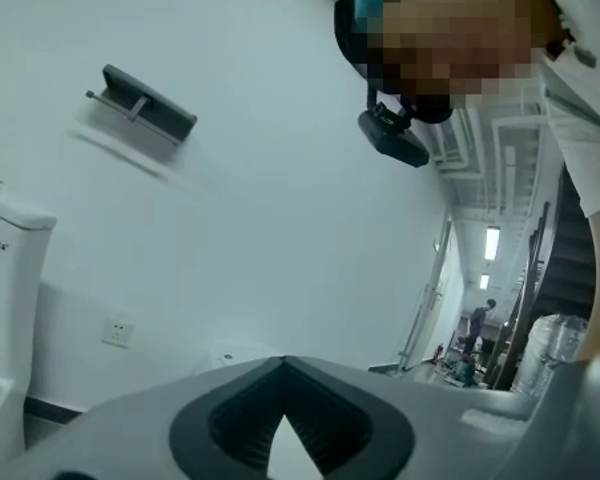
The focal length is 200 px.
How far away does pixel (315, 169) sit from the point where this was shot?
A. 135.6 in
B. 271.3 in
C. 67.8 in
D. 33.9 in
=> D. 33.9 in
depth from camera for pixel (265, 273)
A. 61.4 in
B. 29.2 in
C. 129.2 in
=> B. 29.2 in
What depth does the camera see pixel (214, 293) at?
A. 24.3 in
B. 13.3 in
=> A. 24.3 in
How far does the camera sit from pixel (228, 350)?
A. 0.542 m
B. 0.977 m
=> A. 0.542 m
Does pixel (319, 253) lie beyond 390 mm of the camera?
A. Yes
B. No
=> A. Yes
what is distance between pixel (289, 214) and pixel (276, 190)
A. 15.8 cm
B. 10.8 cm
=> B. 10.8 cm
